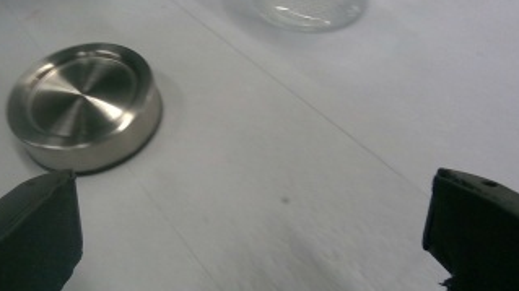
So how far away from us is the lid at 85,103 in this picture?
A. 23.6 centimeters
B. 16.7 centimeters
B. 16.7 centimeters
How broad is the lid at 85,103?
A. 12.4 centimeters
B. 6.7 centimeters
B. 6.7 centimeters
